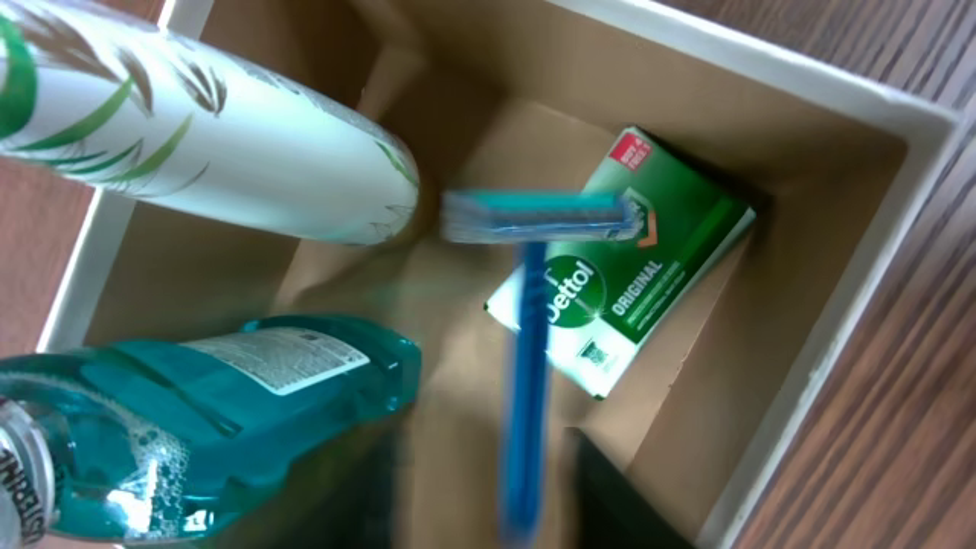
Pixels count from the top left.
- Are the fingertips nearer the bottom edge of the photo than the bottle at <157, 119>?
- Yes
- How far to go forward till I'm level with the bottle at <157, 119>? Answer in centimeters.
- 0.6 centimeters
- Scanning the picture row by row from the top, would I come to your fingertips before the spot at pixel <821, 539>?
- Yes
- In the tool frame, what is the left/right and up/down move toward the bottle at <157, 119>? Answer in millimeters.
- Left by 49 millimeters, then up by 61 millimeters
